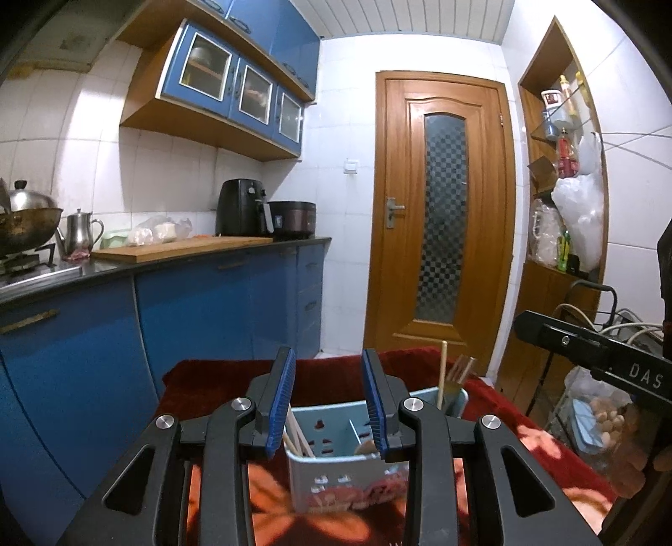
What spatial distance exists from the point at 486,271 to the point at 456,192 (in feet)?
1.604

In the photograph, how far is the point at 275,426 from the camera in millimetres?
73

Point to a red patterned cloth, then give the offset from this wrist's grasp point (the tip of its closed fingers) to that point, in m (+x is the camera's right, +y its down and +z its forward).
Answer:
(219, 387), offset (-0.188, 0.133, 0.257)

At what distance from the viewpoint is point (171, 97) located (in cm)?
57.5

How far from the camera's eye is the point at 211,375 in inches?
16.39

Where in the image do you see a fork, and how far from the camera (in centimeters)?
(456, 374), 24.6 centimeters

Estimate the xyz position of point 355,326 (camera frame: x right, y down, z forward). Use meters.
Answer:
(0.165, 0.249, 1.658)

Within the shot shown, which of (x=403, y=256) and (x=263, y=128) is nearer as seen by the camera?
(x=263, y=128)

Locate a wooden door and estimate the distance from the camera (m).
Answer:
(441, 218), 1.356 m

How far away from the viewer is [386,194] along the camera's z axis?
142.3 centimetres

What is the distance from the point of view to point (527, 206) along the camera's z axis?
110.4cm

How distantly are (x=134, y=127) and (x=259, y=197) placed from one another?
2.313 feet

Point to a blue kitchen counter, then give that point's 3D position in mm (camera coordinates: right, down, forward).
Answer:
(170, 263), at (-402, -59, 562)

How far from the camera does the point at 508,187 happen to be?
1.158 meters

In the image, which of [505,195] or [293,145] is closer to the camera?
[505,195]

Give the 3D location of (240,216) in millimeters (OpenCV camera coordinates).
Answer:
(-404, -319, 1096)

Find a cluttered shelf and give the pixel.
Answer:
[563,167]

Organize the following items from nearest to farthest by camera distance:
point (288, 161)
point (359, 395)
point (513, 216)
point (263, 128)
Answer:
1. point (359, 395)
2. point (263, 128)
3. point (513, 216)
4. point (288, 161)

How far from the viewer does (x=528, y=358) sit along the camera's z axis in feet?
3.075

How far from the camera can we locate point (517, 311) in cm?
115.2

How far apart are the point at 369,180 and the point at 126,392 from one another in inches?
59.63

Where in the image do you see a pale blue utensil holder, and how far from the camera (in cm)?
(336, 437), 22.9 cm

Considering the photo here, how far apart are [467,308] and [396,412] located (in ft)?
5.068
